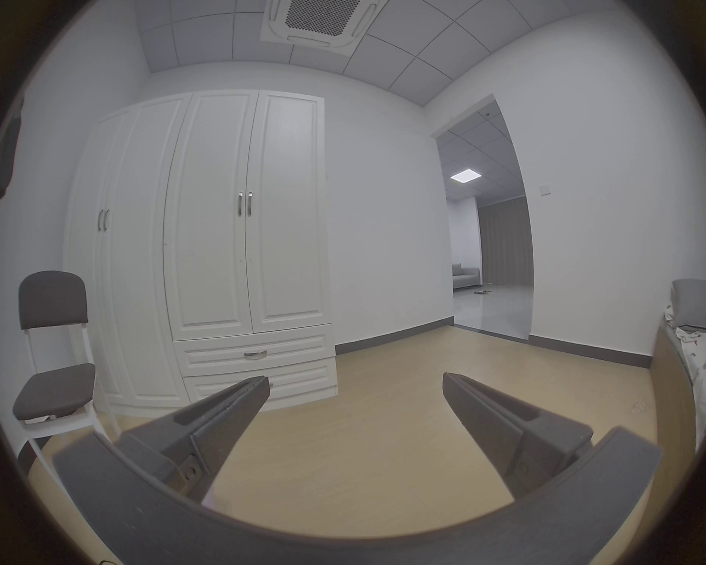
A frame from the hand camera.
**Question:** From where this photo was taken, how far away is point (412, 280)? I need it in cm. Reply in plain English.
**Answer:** Point (412, 280) sits about 189 cm away.

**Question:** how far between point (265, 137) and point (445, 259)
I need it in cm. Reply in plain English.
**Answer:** I get 209 cm.

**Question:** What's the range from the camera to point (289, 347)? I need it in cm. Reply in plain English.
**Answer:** Estimated at 88 cm.

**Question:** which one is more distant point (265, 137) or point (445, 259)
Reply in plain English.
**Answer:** Point (445, 259), it's more distant.

